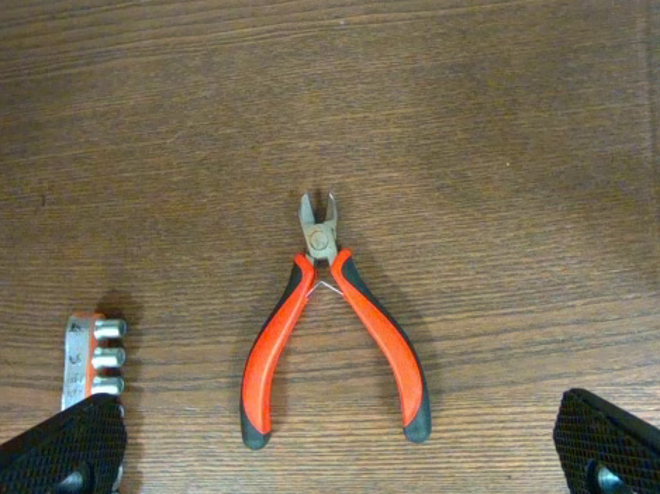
How much lateral travel brings the tool tip in line with the handle at pixel x=393, y=342? [inches]
Approximately 0.8 inches right.

How distant is the metal bit holder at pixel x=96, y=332 from the gripper fingertips? [inches]
It's 5.8 inches.

If we only count the gripper's forward direction, how far is the handle at pixel x=393, y=342 from the fingertips? [inches]
Looks like 3.0 inches.

